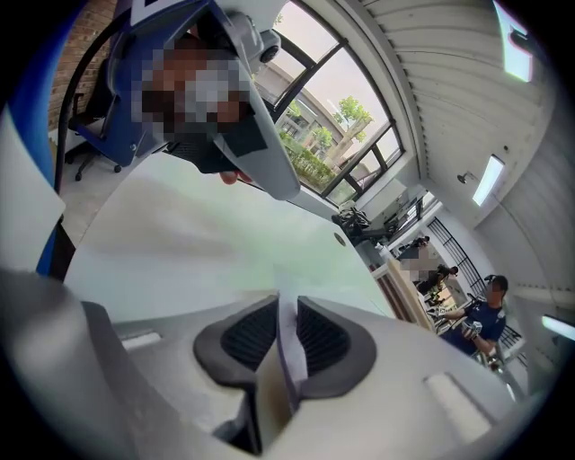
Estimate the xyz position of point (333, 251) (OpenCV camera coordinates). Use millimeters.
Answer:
(119, 53, 347)

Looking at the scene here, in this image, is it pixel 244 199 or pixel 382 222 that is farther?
pixel 382 222

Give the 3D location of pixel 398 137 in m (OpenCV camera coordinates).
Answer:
(2.409, -2.086, 2.116)

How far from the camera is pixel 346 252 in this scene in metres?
0.402

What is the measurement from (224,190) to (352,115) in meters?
2.749

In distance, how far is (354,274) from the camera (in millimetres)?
332

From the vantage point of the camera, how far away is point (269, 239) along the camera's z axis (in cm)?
21.9

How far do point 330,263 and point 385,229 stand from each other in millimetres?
1970

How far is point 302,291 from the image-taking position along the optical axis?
186mm

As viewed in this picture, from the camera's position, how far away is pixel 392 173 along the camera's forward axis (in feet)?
8.510

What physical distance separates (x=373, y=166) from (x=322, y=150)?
4.620 feet

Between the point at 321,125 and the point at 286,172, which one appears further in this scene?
the point at 321,125

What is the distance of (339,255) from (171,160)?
1.440ft

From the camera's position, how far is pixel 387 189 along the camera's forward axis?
264.6cm

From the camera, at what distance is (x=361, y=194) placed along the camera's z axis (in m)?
3.136

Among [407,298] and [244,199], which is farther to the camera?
[407,298]

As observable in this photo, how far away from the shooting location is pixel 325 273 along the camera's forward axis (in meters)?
0.254
